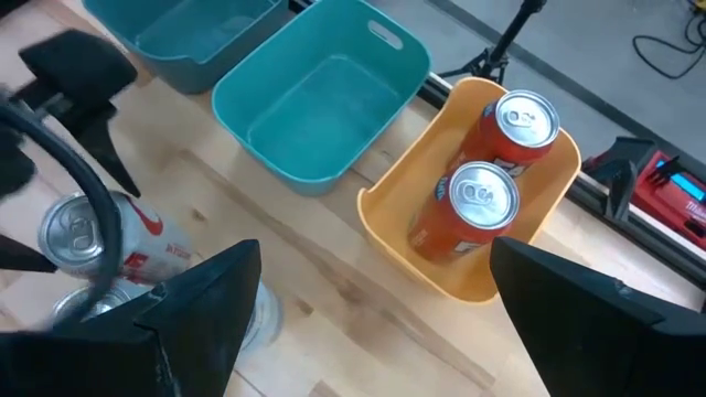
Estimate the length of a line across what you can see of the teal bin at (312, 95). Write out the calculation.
Actual size ≈ 15.4 cm
Edge pixels: (269, 38), (378, 136)
Apparent size = √((378 - 269)² + (136 - 38)²) = 147 px
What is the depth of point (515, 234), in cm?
34.4
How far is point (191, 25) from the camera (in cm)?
45.3
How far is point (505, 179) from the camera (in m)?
0.277
